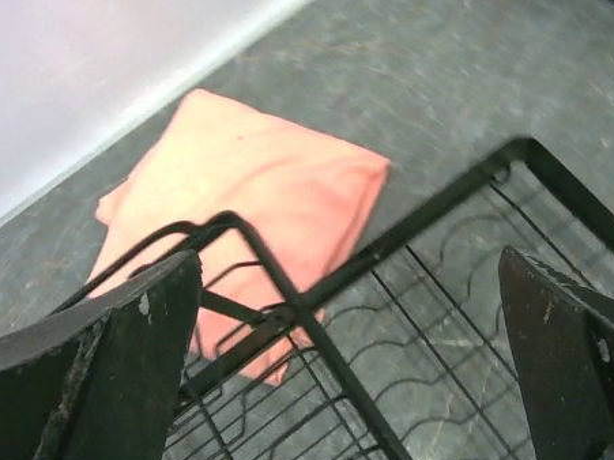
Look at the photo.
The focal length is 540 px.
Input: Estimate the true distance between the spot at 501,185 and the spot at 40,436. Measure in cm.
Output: 43.3
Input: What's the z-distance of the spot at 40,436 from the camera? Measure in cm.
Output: 8.0
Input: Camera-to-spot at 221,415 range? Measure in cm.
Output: 46.6
